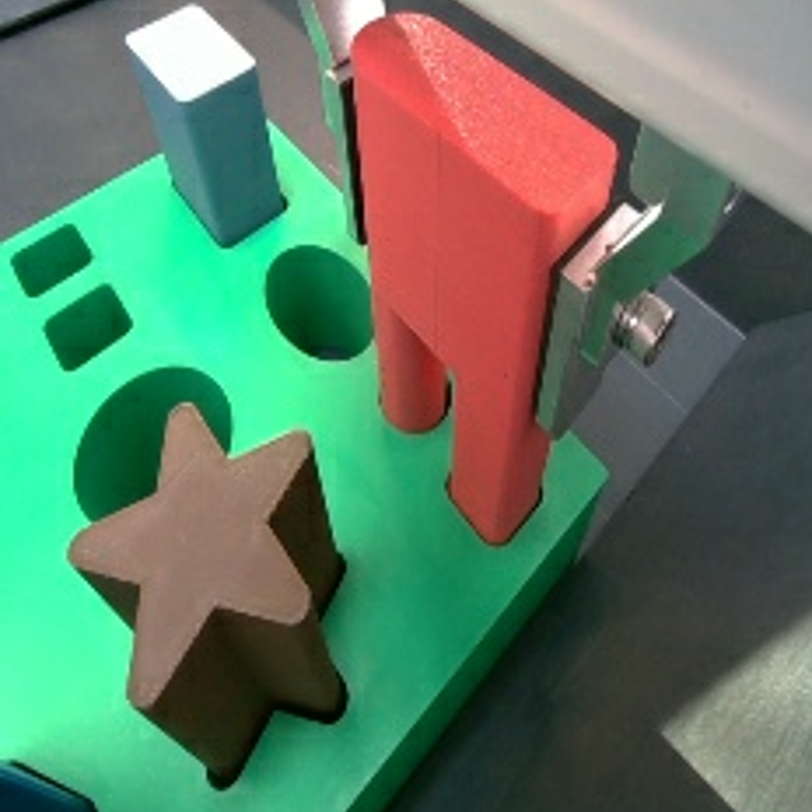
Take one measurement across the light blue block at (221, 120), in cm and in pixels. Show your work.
Actual span ≈ 4.3 cm
Endpoints: (163, 141), (259, 108)
Apparent span = √((259 − 163)² + (141 − 108)²) = 102 px
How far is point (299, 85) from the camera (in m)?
0.38
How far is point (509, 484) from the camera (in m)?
0.15
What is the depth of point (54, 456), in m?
0.18
